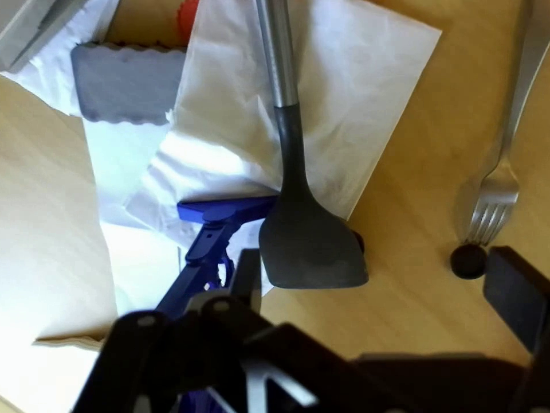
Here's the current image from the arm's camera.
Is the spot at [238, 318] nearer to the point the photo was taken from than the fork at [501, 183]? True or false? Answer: true
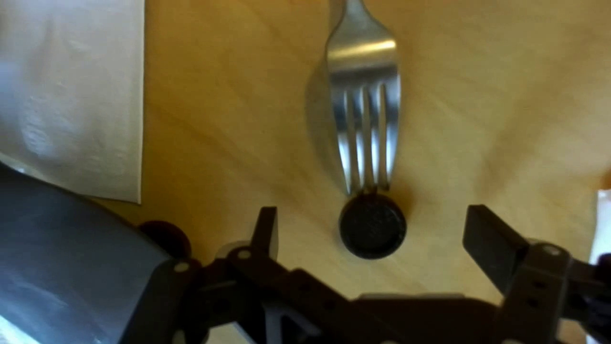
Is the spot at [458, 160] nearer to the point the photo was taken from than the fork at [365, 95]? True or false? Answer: false
